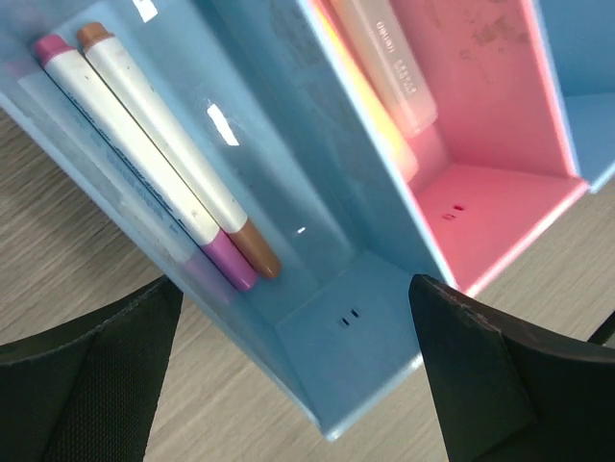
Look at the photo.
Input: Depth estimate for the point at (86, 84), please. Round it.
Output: Estimated at 13 centimetres.
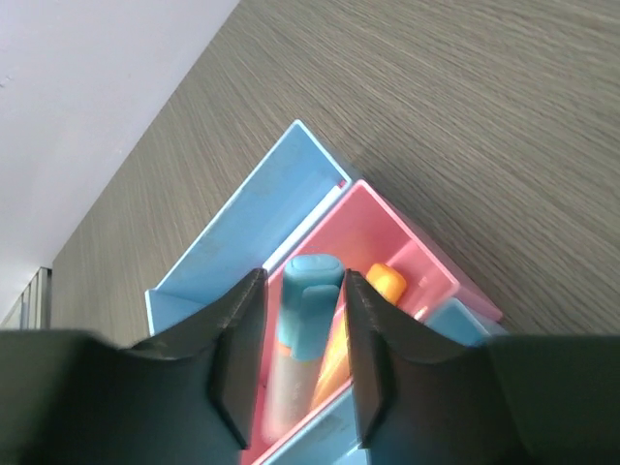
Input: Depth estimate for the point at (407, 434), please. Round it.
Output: Estimated at 6 centimetres.
